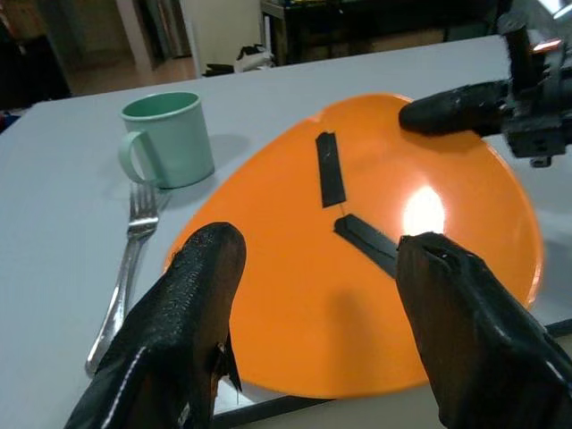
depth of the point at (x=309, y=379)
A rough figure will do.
17 centimeters.
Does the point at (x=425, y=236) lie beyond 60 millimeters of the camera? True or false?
True.
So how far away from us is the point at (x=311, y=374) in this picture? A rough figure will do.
17 centimeters.
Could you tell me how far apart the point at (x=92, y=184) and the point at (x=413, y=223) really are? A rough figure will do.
36 centimeters.
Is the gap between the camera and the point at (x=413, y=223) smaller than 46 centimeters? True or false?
True.
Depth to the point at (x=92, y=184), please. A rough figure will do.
41 centimeters.
